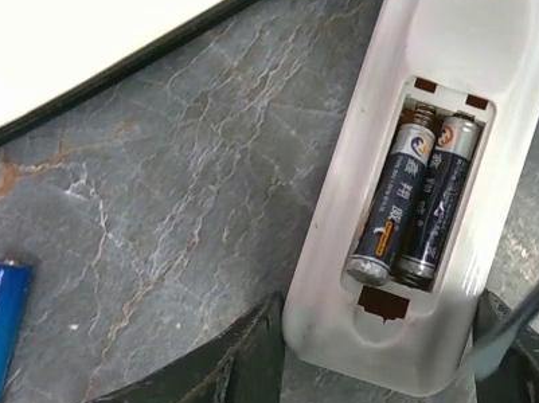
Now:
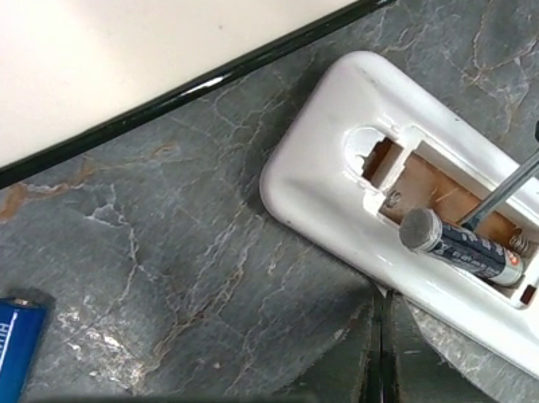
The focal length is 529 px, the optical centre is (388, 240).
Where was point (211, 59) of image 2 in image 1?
[140, 42]
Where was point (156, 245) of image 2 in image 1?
[122, 215]
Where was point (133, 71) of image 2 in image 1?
[74, 59]
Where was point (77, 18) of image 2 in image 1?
[30, 18]
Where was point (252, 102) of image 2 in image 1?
[201, 81]
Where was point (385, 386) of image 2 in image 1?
on the gripper
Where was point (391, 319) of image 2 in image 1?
on the gripper
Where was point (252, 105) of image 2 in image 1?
[201, 83]
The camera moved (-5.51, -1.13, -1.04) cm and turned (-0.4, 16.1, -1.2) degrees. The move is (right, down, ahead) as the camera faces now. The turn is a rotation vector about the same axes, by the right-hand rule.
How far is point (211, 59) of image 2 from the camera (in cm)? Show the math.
Same point in image 1: (140, 42)
Lens distortion: small
With the camera's turn undone = (140, 42) rotated by (0.4, -16.1, 1.2) degrees = (-71, -11)
Disparity in x = -71 - 211 = -282 px
Pixels from centre = -71 - 388 = -459 px
Depth = (focal length * move right - pixels from centre * move ahead) / disparity = (529 * (-5.51) - (-459) * (-1.04)) / (-282) = (-2914.79 - 477.36) / (-282) = -3392.15 / (-282) = 12.0 cm
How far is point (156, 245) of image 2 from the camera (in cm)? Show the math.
Same point in image 1: (122, 215)
Lens distortion: small
With the camera's turn undone = (122, 215) rotated by (0.4, -16.1, 1.2) degrees = (-101, 197)
Disparity in x = -101 - 156 = -257 px
Pixels from centre = -101 - 388 = -489 px
Depth = (focal length * move right - pixels from centre * move ahead) / disparity = (529 * (-5.51) - (-489) * (-1.04)) / (-257) = (-2914.79 - 508.56) / (-257) = -3423.35 / (-257) = 13.3 cm
